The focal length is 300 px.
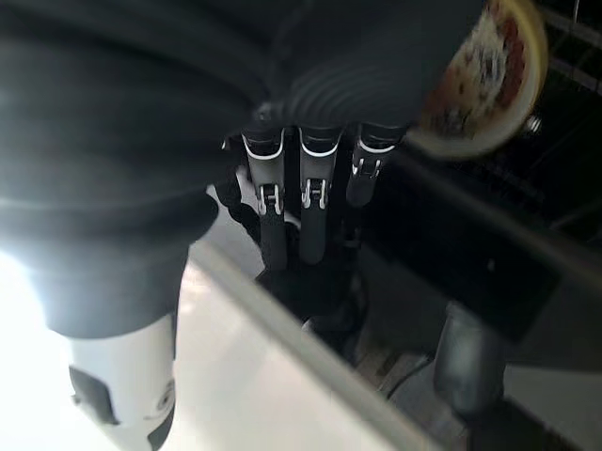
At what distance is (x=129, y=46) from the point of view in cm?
4.2

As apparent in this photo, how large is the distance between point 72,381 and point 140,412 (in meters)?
0.017

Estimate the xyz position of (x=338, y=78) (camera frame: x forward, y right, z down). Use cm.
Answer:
(6.5, 1.1, -3.5)

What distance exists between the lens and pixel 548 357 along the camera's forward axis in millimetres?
149

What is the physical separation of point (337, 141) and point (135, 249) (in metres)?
0.097

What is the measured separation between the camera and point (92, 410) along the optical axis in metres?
0.069

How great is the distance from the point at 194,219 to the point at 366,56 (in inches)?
1.94

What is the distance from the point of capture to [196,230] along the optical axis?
6.5 centimetres

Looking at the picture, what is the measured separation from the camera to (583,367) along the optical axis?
0.146m

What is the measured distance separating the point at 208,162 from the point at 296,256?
0.329 ft

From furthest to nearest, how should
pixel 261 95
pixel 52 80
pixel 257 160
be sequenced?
pixel 257 160
pixel 261 95
pixel 52 80

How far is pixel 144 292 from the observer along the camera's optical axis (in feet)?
0.205

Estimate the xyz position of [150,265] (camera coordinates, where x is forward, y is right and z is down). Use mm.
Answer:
(62, -29, 5)

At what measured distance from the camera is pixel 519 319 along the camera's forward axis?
15.4cm

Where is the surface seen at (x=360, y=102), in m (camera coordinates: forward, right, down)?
(0.072, 0.018, -0.033)

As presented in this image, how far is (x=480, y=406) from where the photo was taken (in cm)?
14.9

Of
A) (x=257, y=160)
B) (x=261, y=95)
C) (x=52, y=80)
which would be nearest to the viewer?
(x=52, y=80)

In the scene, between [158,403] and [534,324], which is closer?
[158,403]

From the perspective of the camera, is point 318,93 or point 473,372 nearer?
point 318,93

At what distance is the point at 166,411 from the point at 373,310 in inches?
4.87

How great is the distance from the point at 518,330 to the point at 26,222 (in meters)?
0.199

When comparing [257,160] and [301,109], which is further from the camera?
[257,160]

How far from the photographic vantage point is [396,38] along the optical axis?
6.1 centimetres
